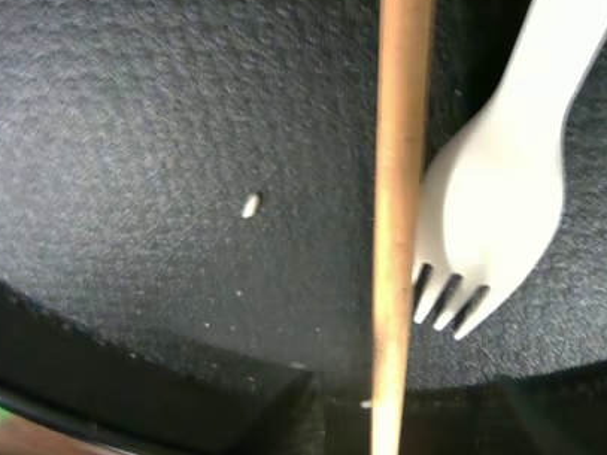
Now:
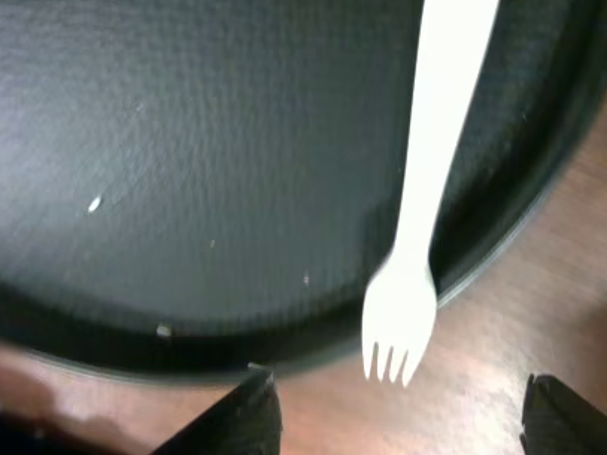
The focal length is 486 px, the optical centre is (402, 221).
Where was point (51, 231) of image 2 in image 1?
[191, 272]
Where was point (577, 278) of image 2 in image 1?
out of view
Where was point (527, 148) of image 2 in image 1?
out of view
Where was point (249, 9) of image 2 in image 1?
out of view
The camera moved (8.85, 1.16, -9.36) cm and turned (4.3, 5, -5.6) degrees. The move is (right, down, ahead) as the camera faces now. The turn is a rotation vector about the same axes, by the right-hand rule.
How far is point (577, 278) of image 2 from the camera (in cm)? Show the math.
In image 1: out of view, so can't triangulate
Depth by eye ≈ 19.4 cm
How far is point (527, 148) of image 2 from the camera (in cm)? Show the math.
In image 1: out of view, so can't triangulate
Depth by eye ≈ 17.0 cm
